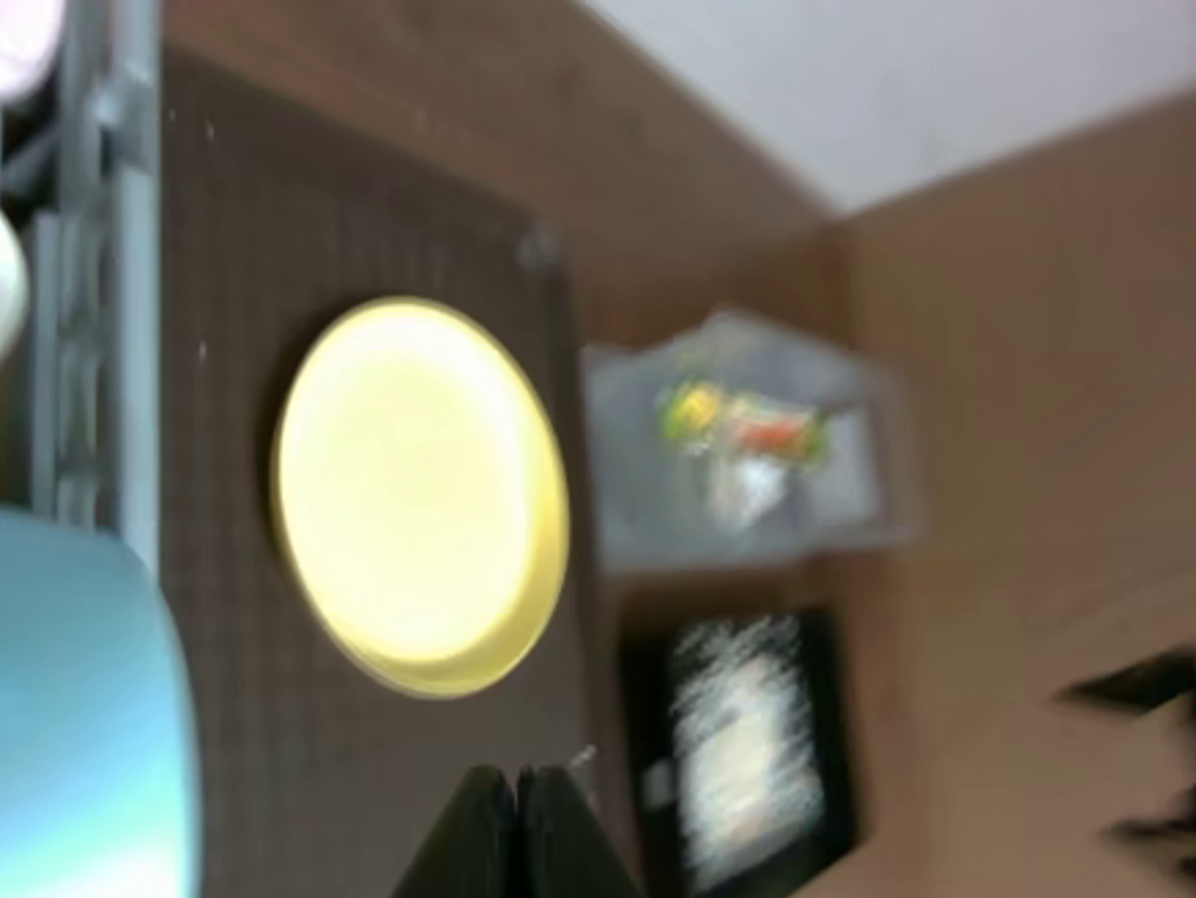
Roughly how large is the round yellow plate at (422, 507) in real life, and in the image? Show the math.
Actual size ≈ 18.8 cm
Edges: (421, 302), (421, 694)
Size in pixels = 694 − 302 = 392 px
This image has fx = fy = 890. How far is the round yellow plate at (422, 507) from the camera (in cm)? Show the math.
Distance = focal length × actual size / size in pixels = 890 × 18.8 / 392 = 42.7 cm
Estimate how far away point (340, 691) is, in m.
0.383
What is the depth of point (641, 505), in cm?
57.9
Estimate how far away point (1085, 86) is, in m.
0.832
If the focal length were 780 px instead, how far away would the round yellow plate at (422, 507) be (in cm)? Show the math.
Distance = focal length × actual size / size in pixels = 780 × 18.8 / 392 = 37.4 cm
